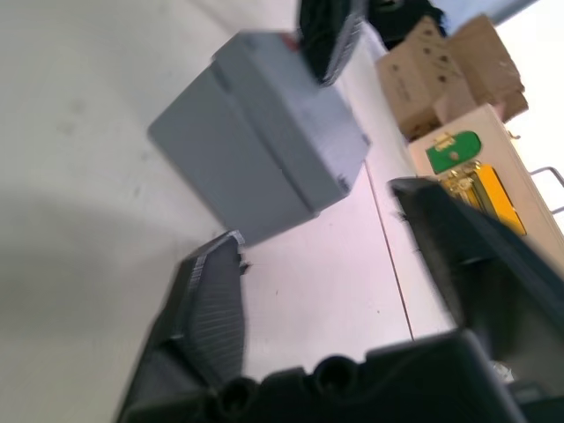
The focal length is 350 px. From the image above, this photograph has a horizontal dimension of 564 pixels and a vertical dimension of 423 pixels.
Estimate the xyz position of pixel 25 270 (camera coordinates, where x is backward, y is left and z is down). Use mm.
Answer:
(-79, 60, 14)

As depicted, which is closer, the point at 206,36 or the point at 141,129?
the point at 141,129

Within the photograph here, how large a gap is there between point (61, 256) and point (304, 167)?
0.255 ft

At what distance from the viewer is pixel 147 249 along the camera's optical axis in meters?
0.11

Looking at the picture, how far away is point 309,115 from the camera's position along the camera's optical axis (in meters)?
0.13

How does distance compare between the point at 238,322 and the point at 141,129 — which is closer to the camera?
the point at 238,322

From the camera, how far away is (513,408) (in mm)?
45

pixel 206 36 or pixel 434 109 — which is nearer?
pixel 206 36

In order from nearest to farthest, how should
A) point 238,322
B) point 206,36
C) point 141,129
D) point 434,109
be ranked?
point 238,322 < point 141,129 < point 206,36 < point 434,109

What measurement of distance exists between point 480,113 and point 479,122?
1.4 centimetres

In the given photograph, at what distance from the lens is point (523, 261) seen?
2.38 inches

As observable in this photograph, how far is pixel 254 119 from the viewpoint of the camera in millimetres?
118

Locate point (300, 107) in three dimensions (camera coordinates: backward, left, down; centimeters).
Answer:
(-12.2, -0.7, -3.6)

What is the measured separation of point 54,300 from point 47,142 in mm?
42

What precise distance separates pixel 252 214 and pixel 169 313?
70mm

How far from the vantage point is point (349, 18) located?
14.5cm

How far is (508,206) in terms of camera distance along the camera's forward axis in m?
0.43

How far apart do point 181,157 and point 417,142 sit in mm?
499

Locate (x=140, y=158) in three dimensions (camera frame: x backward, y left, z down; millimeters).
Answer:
(-118, 49, -18)

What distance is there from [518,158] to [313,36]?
0.41 m

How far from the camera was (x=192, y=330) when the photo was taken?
0.224 ft

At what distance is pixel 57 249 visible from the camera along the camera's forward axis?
87 millimetres

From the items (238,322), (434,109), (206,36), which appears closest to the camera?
(238,322)
